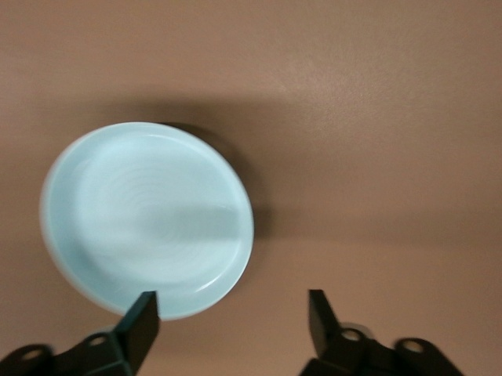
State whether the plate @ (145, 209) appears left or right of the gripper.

Left

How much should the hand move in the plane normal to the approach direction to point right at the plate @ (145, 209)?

8.2 cm left and 3.0 cm up

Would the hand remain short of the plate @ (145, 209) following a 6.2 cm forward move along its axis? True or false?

True

